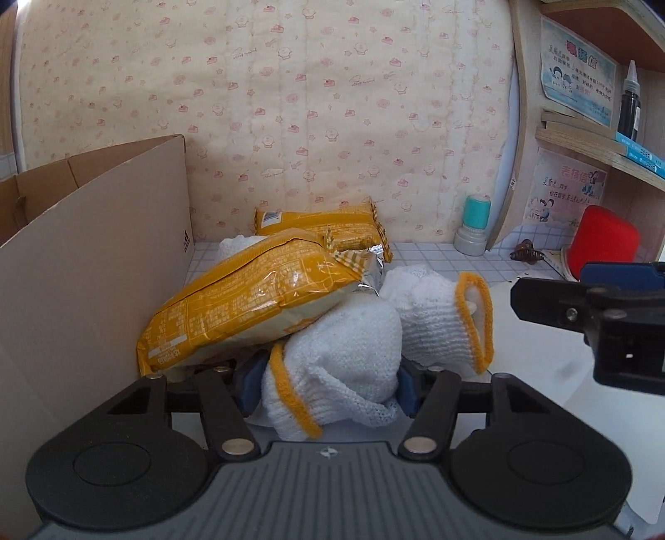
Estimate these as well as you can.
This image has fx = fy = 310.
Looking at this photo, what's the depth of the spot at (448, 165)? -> Roughly 282 mm.
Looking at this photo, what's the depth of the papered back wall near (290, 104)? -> Roughly 240 mm.
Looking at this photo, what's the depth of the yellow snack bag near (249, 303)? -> Roughly 125 mm.
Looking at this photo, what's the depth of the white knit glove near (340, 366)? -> Roughly 113 mm.
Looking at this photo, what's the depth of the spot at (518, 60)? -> Roughly 204 mm.
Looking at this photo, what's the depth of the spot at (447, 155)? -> Roughly 275 mm.
